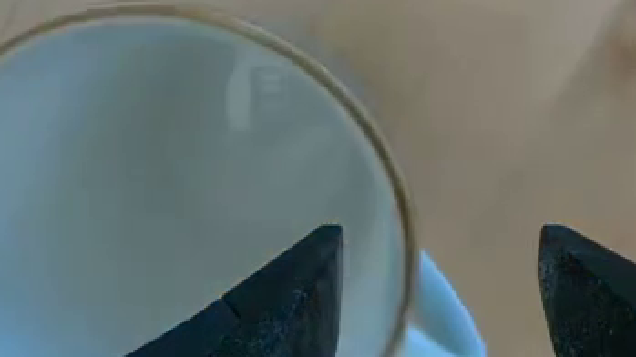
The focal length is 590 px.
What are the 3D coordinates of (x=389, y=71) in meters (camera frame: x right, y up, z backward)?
(0.029, 0.042, -0.231)

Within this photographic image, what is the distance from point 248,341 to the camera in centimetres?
6.6

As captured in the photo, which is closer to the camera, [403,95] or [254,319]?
[254,319]

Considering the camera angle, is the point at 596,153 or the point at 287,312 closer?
the point at 287,312

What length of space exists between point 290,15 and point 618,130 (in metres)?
0.143

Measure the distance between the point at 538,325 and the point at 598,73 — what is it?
0.381 ft

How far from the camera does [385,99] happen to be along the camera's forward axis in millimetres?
235

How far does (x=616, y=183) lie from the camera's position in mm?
241

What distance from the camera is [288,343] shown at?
71 millimetres

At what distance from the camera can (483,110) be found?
23.4 centimetres

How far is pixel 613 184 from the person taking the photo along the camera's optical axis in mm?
241

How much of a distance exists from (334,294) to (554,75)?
0.569ft

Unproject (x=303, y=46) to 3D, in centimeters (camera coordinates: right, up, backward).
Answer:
(-0.5, 5.1, -22.8)

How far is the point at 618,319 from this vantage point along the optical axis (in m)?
0.073

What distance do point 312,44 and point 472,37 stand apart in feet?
0.207

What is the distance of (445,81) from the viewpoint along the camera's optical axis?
9.11 inches

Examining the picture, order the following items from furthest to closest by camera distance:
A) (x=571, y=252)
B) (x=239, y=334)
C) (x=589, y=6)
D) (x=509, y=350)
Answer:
(x=509, y=350)
(x=589, y=6)
(x=571, y=252)
(x=239, y=334)
